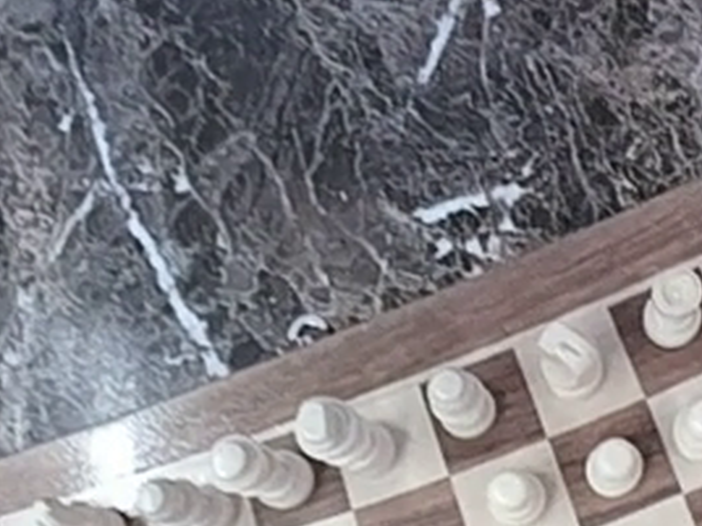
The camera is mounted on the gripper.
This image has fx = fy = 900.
At what distance from the camera does the surface at x=595, y=404 appear? -> about 0.254 m
Give me the depth of the surface at x=268, y=234. -> about 0.331 m
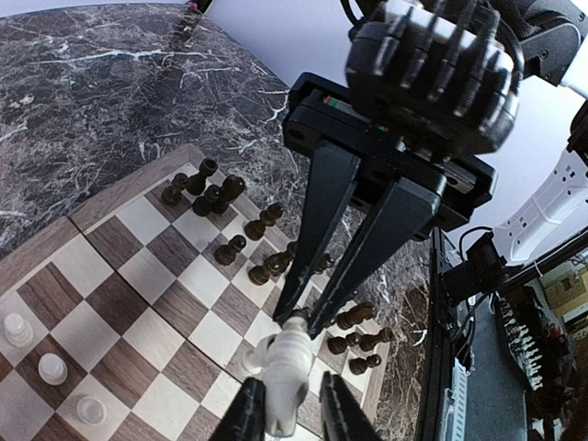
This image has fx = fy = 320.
At what distance from the camera does the surface at x=387, y=191 appear? -> about 0.119 m
Give me the depth of the surface at x=324, y=230. -> about 0.124 m
